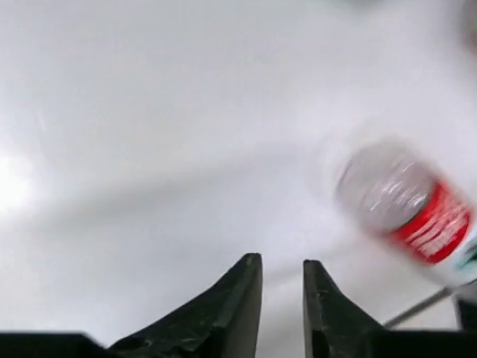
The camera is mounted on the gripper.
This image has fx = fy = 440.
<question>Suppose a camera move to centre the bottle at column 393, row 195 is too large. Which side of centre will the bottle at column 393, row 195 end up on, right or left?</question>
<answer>left</answer>
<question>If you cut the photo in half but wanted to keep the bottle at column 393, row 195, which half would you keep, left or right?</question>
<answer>right</answer>
